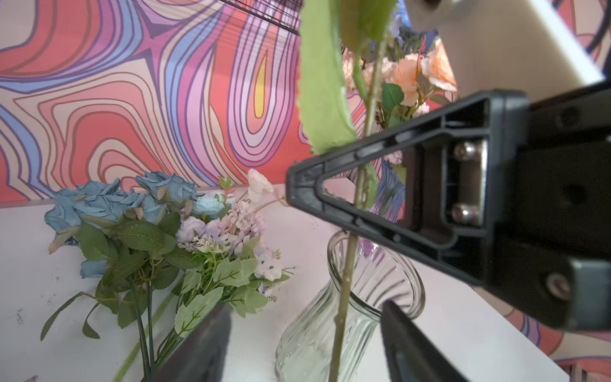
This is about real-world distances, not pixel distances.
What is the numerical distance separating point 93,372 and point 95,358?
1.4 cm

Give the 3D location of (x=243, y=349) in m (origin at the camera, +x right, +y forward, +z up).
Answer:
(-0.088, 0.317, -0.210)

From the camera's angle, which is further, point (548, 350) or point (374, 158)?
point (548, 350)

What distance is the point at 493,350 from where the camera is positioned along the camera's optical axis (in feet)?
1.477

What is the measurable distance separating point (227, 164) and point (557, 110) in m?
0.611

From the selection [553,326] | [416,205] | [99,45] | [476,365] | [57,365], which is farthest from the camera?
[476,365]

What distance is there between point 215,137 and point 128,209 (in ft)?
0.951

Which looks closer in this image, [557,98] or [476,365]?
[557,98]

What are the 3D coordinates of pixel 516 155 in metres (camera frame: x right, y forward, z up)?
(0.075, 0.079, 0.012)

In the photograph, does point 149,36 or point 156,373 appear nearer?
point 156,373

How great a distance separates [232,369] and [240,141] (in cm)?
46.1

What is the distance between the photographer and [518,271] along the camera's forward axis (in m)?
0.072

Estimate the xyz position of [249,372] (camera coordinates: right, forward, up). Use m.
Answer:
(-0.075, 0.298, -0.226)

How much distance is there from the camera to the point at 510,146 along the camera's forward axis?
0.078 m

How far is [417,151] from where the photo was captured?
0.103m

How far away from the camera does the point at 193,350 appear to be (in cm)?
7.0

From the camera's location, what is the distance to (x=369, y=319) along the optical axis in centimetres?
20.0

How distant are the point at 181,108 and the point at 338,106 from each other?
0.499 metres

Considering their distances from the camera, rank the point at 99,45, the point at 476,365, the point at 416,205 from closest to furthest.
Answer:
1. the point at 416,205
2. the point at 99,45
3. the point at 476,365

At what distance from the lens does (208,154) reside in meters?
0.560

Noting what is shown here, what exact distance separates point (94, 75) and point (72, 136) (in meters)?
0.113

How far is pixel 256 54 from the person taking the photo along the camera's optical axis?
0.503 m

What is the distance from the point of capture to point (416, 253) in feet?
0.287
